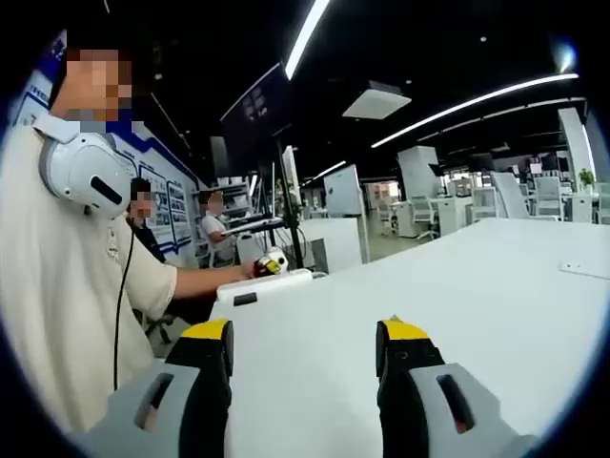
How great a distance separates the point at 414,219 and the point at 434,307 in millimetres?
3734

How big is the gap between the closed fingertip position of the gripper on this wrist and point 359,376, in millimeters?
95

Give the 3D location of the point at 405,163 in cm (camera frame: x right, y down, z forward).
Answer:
(336.0, -226.0, 580.0)

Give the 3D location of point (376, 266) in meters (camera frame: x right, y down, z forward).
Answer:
(0.172, 0.084, 0.457)

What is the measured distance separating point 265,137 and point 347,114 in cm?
285.5

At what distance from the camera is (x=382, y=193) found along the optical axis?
5.246m

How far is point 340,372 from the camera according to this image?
0.530 ft

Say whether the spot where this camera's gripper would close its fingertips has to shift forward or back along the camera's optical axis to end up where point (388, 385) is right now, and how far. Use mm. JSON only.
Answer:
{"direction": "back", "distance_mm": 65}

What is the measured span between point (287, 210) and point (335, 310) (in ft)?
2.468

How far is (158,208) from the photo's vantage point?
7.668ft

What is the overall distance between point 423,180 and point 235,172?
6149 millimetres

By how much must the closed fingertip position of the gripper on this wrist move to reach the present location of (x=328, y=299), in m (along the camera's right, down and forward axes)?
(0.031, 0.063, 0.211)

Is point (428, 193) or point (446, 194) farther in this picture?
point (428, 193)

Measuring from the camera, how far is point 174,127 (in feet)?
8.565

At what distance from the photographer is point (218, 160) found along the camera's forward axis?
1275 millimetres

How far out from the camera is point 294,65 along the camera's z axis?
5.389ft

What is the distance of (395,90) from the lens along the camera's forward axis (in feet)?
7.719

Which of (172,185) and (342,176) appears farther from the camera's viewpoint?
(172,185)

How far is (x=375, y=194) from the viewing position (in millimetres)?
5255

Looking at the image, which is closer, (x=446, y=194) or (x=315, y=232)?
(x=315, y=232)

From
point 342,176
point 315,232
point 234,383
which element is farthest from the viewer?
point 342,176

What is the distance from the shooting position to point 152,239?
45.41 inches

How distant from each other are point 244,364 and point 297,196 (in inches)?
128.69

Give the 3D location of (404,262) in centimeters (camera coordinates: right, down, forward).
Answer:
(24.2, 7.5, 43.9)

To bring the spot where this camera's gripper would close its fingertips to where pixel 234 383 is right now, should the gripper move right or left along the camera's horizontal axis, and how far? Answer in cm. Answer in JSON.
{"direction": "left", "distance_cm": 8.4}

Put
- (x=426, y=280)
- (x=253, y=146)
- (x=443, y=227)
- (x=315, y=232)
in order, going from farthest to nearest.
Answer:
(x=443, y=227)
(x=315, y=232)
(x=253, y=146)
(x=426, y=280)

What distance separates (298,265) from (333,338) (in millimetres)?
843
